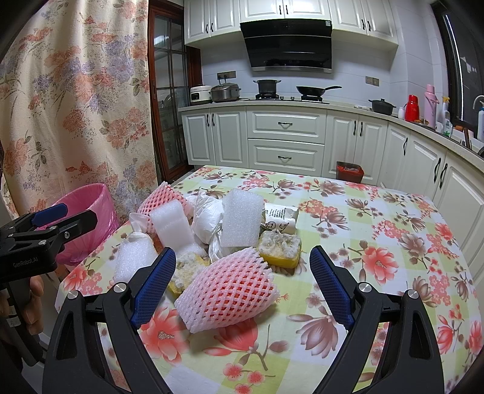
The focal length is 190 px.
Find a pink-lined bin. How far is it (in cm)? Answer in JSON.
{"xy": [105, 215], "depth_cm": 35.3}
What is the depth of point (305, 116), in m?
1.461
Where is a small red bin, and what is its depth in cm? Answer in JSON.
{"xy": [349, 171], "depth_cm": 136.1}
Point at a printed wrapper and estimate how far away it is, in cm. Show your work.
Location: (280, 213)
Edges: (277, 230), (281, 205)
Size in pixels = √((281 - 277)² + (230 - 205)²) = 25 px
Physical size ≈ 4.3 cm
Depth = focal length × physical size / size in pixels = 190 × 4.3 / 25 = 32.7 cm
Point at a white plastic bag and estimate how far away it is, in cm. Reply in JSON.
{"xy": [207, 212], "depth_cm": 30.0}
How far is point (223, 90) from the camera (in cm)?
169.5
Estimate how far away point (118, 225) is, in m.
0.409
